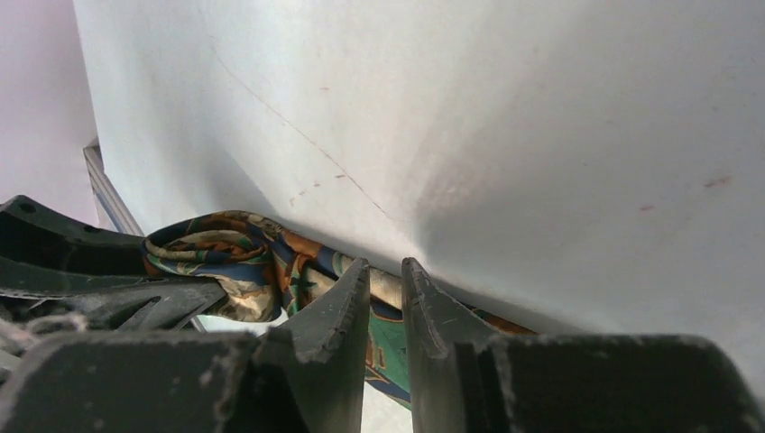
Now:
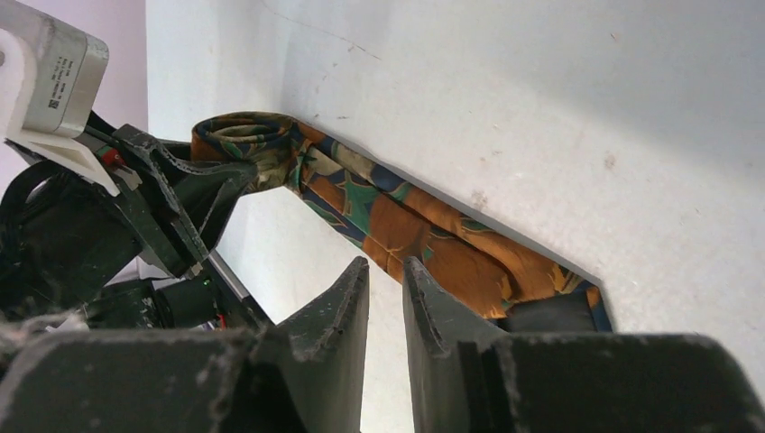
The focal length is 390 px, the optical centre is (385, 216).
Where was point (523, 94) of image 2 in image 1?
hidden
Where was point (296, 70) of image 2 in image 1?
[263, 164]
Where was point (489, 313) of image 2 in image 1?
out of view
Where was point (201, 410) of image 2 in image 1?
on the gripper
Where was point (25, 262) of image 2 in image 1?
moved
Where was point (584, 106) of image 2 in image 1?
out of view
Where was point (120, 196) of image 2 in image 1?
moved
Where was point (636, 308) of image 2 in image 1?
out of view
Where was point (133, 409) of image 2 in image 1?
on the gripper
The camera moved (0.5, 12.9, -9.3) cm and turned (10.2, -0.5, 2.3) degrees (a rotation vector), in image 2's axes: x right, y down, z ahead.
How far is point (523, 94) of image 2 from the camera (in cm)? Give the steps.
Same point in image 1: hidden, so can't triangulate
Depth by eye ≈ 19.5 cm
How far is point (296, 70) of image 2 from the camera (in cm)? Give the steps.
Same point in image 1: (263, 164)
Lens distortion: small
With the camera's turn undone = (263, 164) rotated by (-10.2, 0.5, -2.3) degrees = (267, 239)
Parallax in y = 239 − 70 = 169 px
Pixels from centre = 239 − 216 = 23 px
Depth = (focal length × move down − pixels from centre × move ahead) ÷ parallax = (390 × 12.9 − 23 × (-9.3)) ÷ 169 = (5031 − (-213.9)) ÷ 169 = 5244.9 ÷ 169 = 31.0 cm
